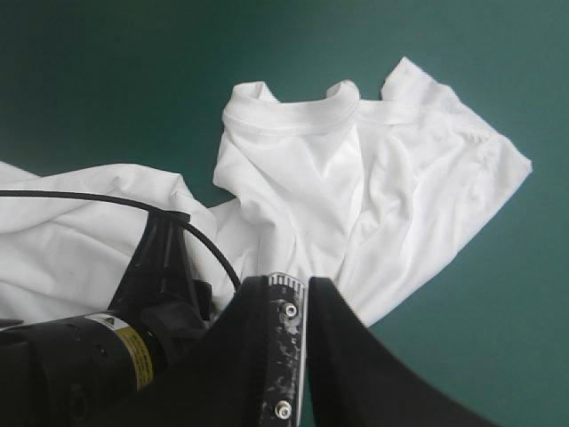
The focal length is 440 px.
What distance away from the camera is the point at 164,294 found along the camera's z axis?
9.61 inches

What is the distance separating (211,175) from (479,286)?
23.5 cm

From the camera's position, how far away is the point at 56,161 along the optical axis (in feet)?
1.212

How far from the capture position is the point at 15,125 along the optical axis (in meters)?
0.373

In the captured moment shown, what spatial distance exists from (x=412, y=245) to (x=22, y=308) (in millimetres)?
314

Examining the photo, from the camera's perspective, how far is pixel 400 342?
34.6cm

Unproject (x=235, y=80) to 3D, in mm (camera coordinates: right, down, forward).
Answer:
(-42, -97, 381)

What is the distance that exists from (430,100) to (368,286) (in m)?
0.167

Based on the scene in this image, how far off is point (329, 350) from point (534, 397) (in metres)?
0.339

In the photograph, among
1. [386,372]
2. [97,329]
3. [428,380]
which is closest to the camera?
[386,372]

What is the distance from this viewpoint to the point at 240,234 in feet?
1.156

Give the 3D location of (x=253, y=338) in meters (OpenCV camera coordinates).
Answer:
(-0.006, 0.029, 0.087)

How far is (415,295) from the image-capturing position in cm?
35.1

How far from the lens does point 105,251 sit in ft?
1.163

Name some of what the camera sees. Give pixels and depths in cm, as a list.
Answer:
- collar [333, 110]: 37.1 cm

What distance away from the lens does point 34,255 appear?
14.03 inches

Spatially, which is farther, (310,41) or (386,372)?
(310,41)

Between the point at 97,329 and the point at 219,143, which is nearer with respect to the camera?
the point at 97,329
